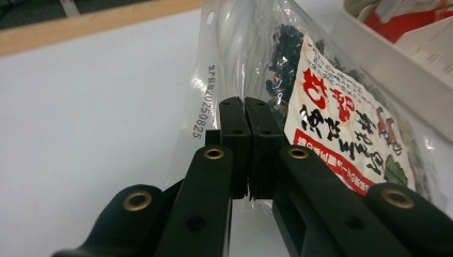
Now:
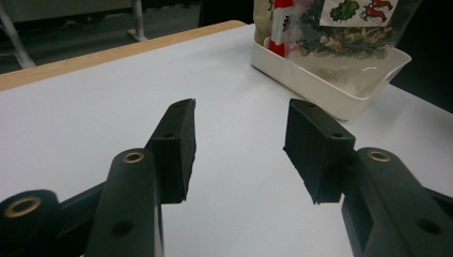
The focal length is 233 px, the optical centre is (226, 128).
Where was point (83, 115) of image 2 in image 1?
[104, 100]
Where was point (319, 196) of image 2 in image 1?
on the gripper
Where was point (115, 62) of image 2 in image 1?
[151, 24]
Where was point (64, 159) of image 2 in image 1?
[73, 167]
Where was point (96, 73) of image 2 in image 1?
[126, 38]
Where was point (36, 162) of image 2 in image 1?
[38, 168]
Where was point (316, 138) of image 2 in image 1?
on the gripper
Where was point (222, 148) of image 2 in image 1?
hidden
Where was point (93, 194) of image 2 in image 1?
on the gripper
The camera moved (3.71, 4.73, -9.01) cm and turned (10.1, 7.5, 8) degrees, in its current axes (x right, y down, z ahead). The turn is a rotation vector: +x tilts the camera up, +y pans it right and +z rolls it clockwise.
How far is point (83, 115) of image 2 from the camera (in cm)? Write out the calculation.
Match in image 1: (104, 100)
Lens distortion: small
Without the rotation = (104, 100) rotated by (-10.1, -7.5, -8) degrees = (62, 161)
Shift in y = 161 - 115 = 46 px
Pixels from centre = 161 - 128 = 33 px
Depth = (focal length * move down - pixels from centre * move ahead) / shift = (233 * 4.73 - 33 * (-9.01)) / 46 = (1102.09 - (-297.33)) / 46 = 1399.42 / 46 = 30.4 cm
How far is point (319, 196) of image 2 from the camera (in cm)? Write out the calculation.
Match in image 1: it moves with the camera, so can't triangulate
Depth ≈ 8.7 cm
